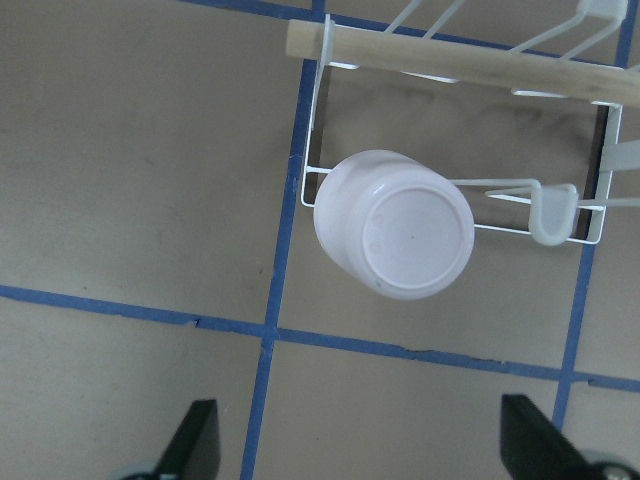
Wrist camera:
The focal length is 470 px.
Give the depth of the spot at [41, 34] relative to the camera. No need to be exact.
about 0.34 metres
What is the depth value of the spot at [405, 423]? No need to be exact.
about 0.37 metres
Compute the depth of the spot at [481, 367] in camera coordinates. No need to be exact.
about 0.36 metres
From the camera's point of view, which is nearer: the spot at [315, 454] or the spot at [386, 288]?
the spot at [386, 288]
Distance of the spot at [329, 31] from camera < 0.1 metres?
no
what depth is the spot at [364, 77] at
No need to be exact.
about 0.35 metres
